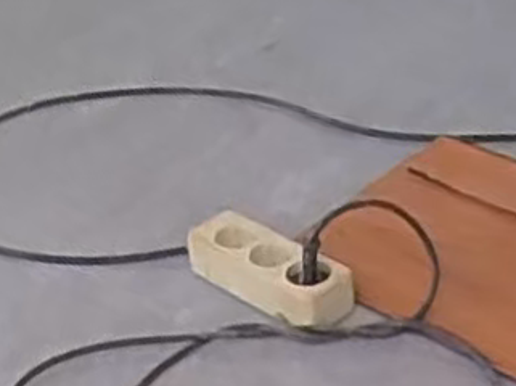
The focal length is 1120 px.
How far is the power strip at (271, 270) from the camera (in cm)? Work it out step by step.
Endpoints: (188, 233), (351, 313)
Real size: about 15.6 cm
Apparent size = sqrt((351 - 188)^2 + (313 - 233)^2) = 182 px
Distance = focal length * real size / apparent size = 1120 * 15.6 / 182 = 96.0 cm
